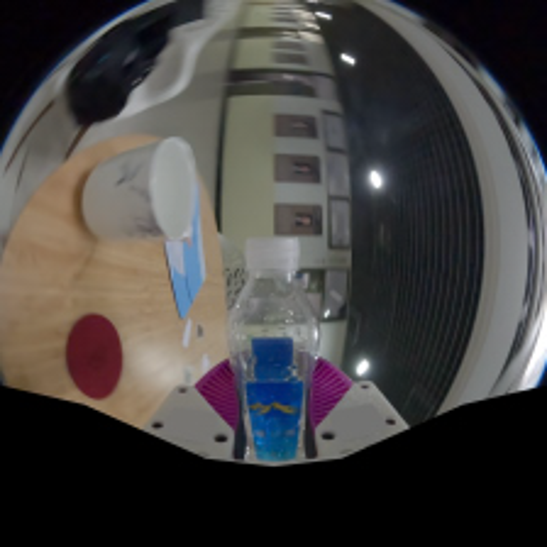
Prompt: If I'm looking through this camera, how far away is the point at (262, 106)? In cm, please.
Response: 318.9cm

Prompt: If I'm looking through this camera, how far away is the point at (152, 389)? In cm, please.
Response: 26.4cm

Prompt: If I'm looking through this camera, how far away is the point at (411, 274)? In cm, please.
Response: 201.8cm

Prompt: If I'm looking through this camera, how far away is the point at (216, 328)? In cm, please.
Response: 75.5cm

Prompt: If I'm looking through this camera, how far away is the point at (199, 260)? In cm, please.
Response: 58.2cm

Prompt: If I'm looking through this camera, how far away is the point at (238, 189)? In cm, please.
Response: 350.1cm

